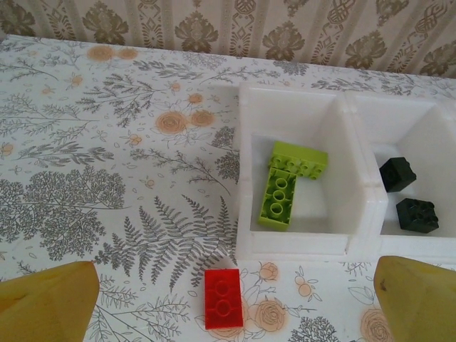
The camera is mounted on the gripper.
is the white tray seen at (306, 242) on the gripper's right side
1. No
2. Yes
2.
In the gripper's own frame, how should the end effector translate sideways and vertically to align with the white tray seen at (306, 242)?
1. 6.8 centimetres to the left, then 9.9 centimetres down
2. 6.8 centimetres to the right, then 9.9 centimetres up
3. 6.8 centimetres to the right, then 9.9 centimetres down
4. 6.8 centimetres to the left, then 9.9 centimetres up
3.
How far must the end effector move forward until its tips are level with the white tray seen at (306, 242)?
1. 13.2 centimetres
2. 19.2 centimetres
1.
